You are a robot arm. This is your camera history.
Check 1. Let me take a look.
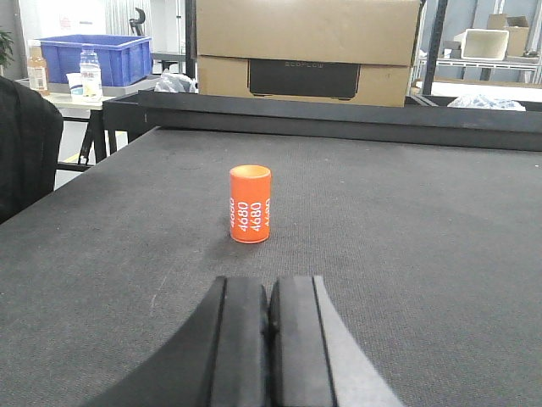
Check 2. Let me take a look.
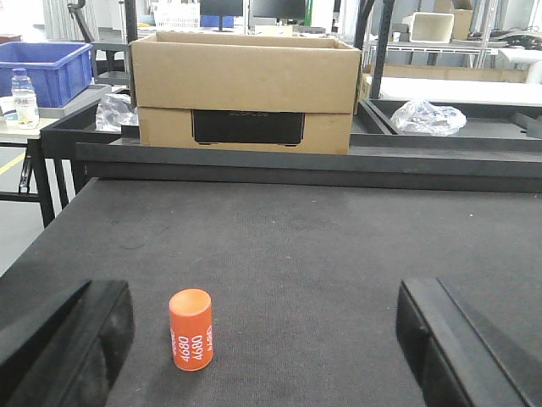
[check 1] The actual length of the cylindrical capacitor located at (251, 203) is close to 87mm.
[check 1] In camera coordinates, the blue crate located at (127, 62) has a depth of 1533mm.
